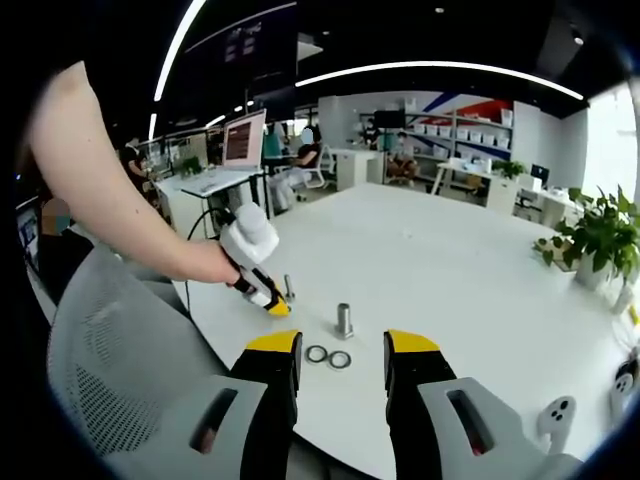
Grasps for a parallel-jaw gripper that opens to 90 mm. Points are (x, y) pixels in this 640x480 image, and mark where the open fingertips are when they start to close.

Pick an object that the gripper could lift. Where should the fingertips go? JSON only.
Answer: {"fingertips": [[331, 320], [356, 320]]}

